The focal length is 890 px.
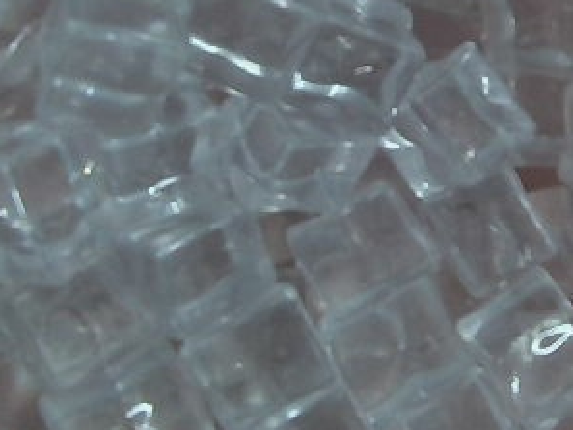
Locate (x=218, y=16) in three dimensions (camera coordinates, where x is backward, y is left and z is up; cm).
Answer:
(-16.0, 1.2, 3.6)

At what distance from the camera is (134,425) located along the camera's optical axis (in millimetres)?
175

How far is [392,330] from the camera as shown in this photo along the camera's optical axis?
178 millimetres

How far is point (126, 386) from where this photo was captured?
0.572 feet

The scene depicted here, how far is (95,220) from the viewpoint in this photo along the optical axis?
16.7 cm

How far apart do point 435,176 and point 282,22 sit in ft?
0.142

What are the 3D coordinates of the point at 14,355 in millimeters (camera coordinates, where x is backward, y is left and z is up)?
(-172, 49, -25)

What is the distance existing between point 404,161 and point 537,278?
3.6 cm

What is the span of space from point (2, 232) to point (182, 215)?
0.031 metres

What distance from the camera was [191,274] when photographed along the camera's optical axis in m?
0.173

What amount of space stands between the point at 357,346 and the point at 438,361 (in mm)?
16

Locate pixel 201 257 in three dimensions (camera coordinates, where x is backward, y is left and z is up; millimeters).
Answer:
(-173, 16, -8)

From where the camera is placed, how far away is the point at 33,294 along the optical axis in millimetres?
169

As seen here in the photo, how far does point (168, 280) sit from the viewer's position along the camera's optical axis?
17.2cm

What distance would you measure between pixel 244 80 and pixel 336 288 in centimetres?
4.5

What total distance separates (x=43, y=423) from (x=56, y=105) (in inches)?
2.31

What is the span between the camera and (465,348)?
17.8cm

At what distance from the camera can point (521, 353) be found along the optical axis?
17.7cm
